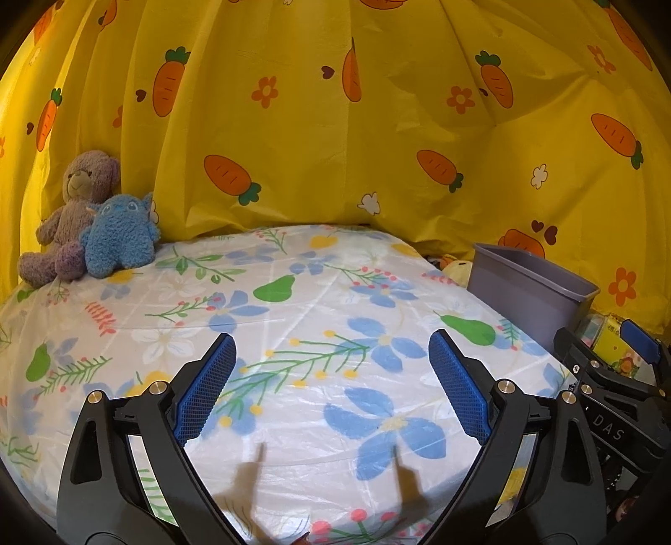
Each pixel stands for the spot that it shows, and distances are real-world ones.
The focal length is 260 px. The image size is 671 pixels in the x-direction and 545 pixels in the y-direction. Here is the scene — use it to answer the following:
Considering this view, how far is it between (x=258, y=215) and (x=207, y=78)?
1.221 feet

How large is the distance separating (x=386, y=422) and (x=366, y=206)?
488mm

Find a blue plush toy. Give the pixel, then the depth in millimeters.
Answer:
[120, 235], 383 millimeters

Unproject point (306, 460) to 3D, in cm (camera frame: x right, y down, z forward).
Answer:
(-1.9, 14.4, 14.9)

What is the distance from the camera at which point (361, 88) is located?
1.538 feet

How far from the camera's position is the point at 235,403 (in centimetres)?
19.0

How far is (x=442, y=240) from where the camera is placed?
0.713 m

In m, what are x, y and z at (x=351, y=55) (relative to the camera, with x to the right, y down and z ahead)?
(0.040, -0.447, 0.403)

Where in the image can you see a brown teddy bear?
(73, 214)

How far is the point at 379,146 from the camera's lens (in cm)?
57.1

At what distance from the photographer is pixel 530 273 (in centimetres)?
27.9

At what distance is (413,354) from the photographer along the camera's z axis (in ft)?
0.871

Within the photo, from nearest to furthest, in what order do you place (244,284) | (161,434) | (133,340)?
(161,434), (133,340), (244,284)

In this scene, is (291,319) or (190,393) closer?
(190,393)

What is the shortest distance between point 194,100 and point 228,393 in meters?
0.525

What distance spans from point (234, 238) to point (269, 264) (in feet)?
0.481

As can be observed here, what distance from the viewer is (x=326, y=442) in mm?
166

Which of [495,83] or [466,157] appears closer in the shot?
[495,83]

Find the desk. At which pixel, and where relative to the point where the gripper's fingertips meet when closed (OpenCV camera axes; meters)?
(293, 319), offset (-0.049, 0.032, 0.188)

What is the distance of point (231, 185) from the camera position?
1.881 feet
